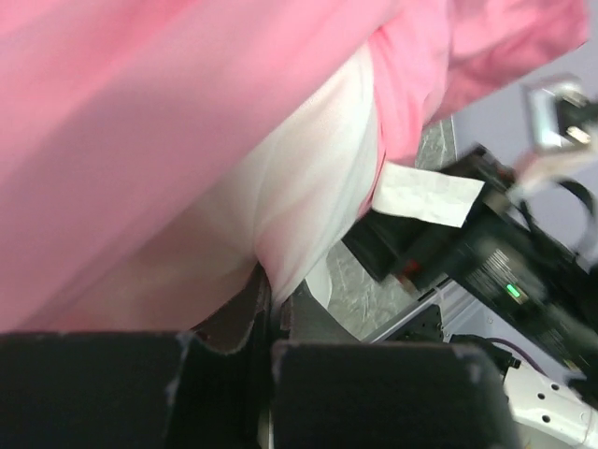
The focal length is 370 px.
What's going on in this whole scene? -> Soft pink and white cloth fills much of the view, gathered into folds where two dark jaws hold it at the bottom. On the right is more dark and white machinery with a small green light, and a pale tag sticks out from the cloth in front of it. Behind them are a speckled grey surface and a plain pale background.
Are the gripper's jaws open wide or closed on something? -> Closed on the fabric
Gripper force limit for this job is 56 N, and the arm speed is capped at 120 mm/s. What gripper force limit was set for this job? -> 56 N
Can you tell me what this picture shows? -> A dark gripper is pinching a piece of pink and white fabric, with blurry robotic equipment off to the right.
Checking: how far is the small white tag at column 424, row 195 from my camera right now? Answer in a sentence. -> The z-distance from the camera to the small white tag at column 424, row 195 is 20.6 cm.
